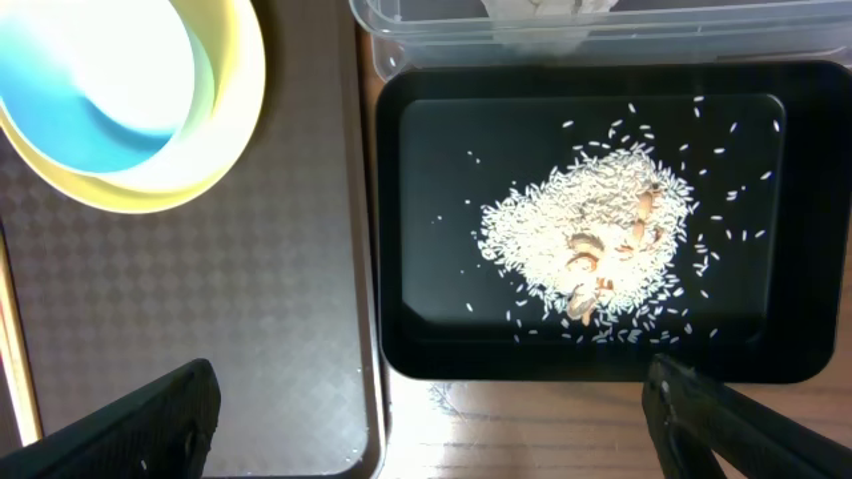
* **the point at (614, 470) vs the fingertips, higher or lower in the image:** Lower.
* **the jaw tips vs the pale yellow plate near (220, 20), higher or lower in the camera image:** Lower.
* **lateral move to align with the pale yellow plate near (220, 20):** Left: 13.3 centimeters.
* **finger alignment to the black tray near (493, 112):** Right: 4.5 centimeters, up: 2.8 centimeters.
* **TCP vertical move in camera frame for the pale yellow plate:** Up.
